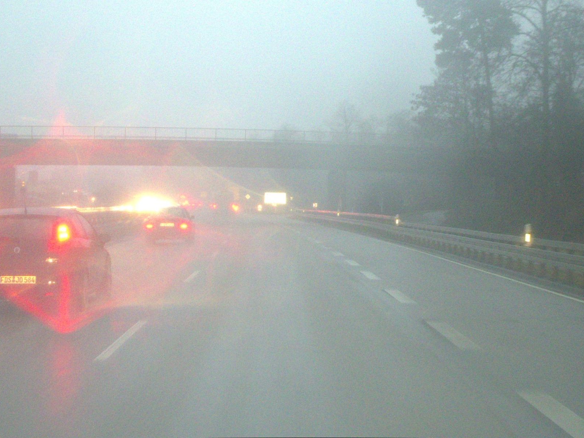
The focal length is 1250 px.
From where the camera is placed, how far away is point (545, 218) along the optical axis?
30.1 m

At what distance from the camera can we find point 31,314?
15.3m

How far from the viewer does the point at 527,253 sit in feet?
99.0

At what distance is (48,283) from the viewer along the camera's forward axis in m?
15.3

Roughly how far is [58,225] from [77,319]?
3.94 feet

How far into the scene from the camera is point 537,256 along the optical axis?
3011cm

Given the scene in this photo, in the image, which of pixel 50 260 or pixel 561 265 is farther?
pixel 561 265

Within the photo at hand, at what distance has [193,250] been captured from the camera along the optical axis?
44.0 metres

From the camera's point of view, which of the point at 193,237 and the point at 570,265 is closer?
the point at 570,265

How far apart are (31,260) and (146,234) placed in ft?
94.5

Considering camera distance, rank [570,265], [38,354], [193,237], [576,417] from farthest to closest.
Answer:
[193,237], [570,265], [38,354], [576,417]

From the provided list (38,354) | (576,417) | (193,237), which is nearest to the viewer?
(576,417)

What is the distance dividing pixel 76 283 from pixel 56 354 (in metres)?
0.92

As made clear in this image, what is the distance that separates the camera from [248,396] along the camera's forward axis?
997cm

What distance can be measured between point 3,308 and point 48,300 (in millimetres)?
554

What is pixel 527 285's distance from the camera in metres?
30.1

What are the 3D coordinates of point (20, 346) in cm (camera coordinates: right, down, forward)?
(-329, 153, 1519)

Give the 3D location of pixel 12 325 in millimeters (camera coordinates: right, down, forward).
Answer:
(-3387, 1285, 15221)

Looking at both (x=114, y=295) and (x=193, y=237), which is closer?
(x=114, y=295)

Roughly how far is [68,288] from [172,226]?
2859cm

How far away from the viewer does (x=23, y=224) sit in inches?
607

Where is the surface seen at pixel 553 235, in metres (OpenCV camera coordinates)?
(6.28, 0.41, 30.05)

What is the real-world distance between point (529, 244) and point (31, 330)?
17.4 meters
